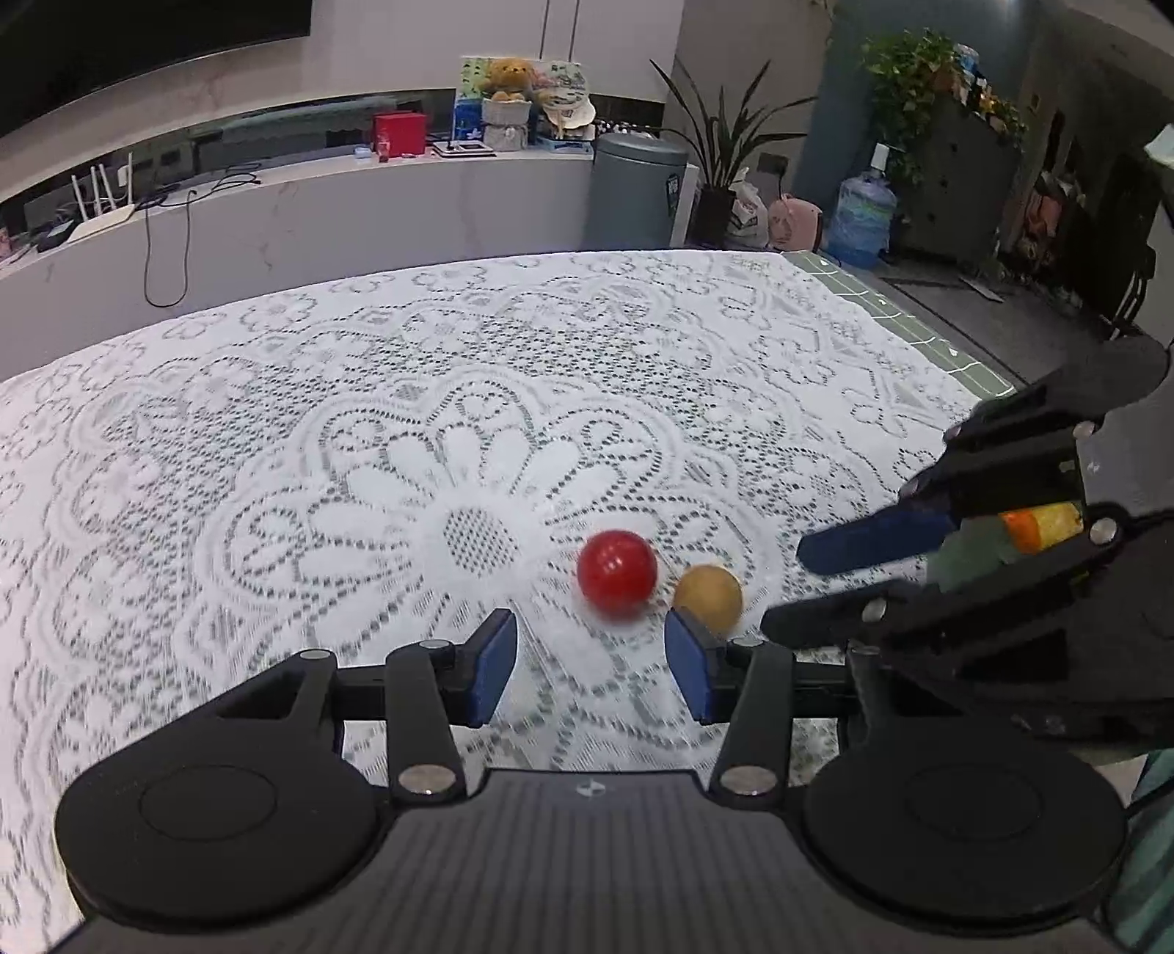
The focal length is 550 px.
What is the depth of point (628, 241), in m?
1.395
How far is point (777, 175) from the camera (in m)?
2.001
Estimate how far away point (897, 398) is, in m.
0.361
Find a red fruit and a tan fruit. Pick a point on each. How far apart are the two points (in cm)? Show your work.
Red fruit: at (617, 573), depth ≈ 18.9 cm
Tan fruit: at (709, 596), depth ≈ 18.8 cm
Difference across the image ≈ 3.4 cm
Depth difference = 18.9 − 18.8 = 0.1 cm
Total distance = √(difference across the image² + depth difference²) = √(3.4² + 0.1²) = 3.4 cm
